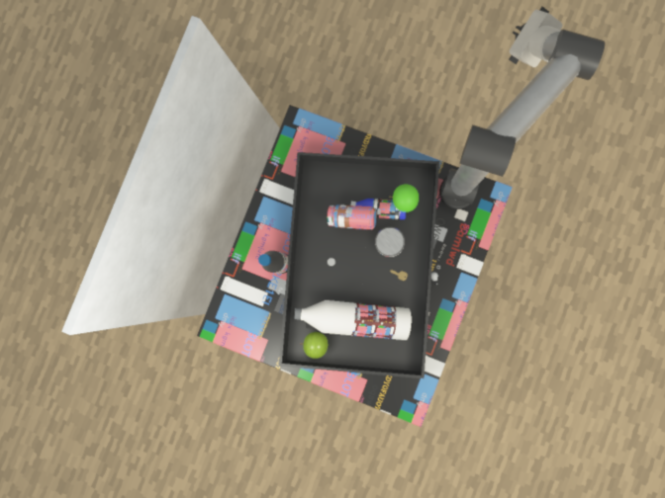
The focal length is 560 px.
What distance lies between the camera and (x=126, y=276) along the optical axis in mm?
1412

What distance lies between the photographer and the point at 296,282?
5.393ft

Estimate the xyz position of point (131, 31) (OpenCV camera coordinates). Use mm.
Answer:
(-844, -917, 2419)

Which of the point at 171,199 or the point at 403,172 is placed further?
the point at 403,172

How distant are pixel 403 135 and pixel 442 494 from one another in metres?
1.42

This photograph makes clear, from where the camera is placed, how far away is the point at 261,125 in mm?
1950

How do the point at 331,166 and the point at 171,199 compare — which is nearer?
the point at 171,199

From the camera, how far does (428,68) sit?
2.27 m

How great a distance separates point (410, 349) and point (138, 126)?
1521 millimetres

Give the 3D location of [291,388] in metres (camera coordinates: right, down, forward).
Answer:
(-0.162, 0.556, 2.249)

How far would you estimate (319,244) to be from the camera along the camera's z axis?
1.64 m

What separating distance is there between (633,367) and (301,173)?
1.50m

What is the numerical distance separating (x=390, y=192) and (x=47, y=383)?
1670 millimetres

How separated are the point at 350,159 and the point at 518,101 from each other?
0.61 meters

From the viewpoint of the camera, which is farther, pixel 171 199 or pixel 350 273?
pixel 350 273

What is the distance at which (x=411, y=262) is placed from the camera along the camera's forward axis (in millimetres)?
1611

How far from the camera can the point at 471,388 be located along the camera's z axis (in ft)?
7.13

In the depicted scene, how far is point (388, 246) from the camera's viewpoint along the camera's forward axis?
1586mm

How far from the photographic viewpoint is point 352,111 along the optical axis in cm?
229.5

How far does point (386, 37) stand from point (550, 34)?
1250 mm

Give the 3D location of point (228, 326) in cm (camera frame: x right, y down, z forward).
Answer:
(-30.3, 22.6, 166.0)
